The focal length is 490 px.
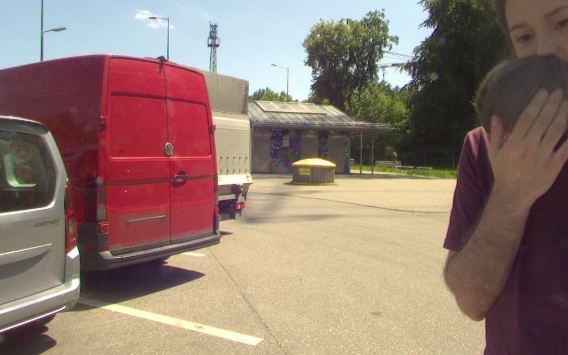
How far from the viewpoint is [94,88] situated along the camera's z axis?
15.8ft

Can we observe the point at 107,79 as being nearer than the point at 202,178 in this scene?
Yes

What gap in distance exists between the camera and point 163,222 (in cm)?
540

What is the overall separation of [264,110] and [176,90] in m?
24.7

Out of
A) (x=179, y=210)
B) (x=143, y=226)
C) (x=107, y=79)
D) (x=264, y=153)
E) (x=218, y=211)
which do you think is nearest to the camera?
(x=107, y=79)

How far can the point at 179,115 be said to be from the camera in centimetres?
562

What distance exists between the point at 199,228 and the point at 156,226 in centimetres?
66

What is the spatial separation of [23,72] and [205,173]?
2.46 meters

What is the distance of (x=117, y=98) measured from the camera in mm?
4924

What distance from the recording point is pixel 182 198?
562 cm

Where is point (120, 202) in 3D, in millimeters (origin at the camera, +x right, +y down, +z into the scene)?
(-1676, 248, 4910)

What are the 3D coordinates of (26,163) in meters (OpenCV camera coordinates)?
(-1.91, -0.10, 3.50)

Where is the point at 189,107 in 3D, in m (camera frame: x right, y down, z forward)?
(-1.14, -0.80, 5.74)

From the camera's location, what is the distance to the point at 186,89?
5.70 m

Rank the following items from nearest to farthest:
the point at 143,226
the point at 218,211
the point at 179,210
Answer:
the point at 143,226
the point at 179,210
the point at 218,211

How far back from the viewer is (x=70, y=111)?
16.4 feet

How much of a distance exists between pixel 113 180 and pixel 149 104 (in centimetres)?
92

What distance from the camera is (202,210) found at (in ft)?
19.5

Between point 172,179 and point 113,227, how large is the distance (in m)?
0.89

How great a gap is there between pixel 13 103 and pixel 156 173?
203cm

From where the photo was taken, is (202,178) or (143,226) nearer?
(143,226)

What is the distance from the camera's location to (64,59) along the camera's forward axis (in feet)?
17.0
